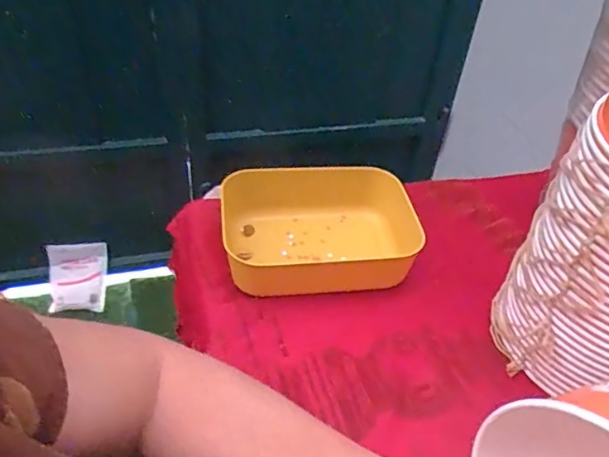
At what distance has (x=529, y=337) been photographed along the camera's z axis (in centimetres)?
44.1

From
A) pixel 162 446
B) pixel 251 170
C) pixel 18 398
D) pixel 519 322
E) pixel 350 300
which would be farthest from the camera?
pixel 251 170

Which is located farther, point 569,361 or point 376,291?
point 376,291

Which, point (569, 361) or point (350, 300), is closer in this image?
point (569, 361)

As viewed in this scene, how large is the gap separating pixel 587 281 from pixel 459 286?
6.44 inches

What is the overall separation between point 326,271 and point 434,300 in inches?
4.58

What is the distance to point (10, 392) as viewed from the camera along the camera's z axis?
240mm

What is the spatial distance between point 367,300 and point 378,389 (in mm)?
94

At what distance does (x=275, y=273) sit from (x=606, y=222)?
266 millimetres

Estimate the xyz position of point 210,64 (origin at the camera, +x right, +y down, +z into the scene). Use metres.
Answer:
(-0.066, -0.116, 0.372)

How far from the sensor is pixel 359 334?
47.4 cm

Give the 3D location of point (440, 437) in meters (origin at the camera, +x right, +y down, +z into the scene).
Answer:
(0.108, 0.165, 0.410)

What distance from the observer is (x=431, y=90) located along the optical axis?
54.6cm

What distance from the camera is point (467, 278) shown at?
1.765 ft

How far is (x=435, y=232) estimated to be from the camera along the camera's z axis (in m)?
0.58

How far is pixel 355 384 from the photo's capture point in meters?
0.44

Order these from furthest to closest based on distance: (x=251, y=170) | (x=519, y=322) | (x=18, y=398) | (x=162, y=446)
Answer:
(x=251, y=170) → (x=519, y=322) → (x=162, y=446) → (x=18, y=398)

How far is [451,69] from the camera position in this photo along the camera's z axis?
539mm

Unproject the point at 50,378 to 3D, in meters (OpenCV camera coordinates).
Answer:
(-0.130, 0.077, 0.271)

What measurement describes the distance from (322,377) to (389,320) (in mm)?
87

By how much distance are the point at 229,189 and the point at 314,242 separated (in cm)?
10.9

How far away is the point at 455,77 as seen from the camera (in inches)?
21.74
